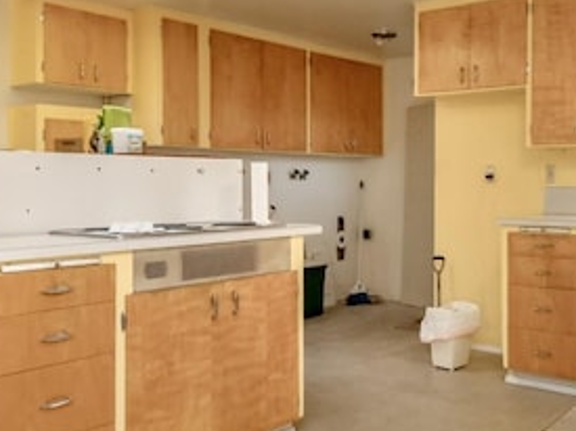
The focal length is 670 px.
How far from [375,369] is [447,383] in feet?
1.71

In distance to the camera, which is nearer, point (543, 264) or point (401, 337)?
point (543, 264)

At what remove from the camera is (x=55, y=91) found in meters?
5.05

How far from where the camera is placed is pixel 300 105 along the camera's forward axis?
5.89 meters

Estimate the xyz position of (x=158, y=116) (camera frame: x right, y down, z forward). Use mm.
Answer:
(-901, -714, 4926)

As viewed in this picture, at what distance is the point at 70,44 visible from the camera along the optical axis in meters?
4.76

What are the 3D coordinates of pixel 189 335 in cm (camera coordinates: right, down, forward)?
(-37, 47, 268)

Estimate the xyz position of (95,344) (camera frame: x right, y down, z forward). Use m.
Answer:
(-0.65, 0.44, 2.40)

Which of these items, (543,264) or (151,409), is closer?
(151,409)

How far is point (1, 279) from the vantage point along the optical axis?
7.12ft

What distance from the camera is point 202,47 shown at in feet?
17.0

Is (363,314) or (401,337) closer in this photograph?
(401,337)

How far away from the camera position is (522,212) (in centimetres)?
443

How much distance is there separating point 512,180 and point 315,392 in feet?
6.53

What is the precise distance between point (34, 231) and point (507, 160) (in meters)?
3.08

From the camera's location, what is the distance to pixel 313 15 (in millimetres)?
5113

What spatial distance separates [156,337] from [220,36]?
10.9 feet

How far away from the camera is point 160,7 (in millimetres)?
4985

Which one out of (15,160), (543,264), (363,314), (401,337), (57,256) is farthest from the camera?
(363,314)

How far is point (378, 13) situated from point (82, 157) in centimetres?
284

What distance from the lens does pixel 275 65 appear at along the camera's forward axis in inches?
225

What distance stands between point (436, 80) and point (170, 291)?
8.83 ft

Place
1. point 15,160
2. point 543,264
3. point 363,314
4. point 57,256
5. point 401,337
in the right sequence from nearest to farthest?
1. point 57,256
2. point 15,160
3. point 543,264
4. point 401,337
5. point 363,314
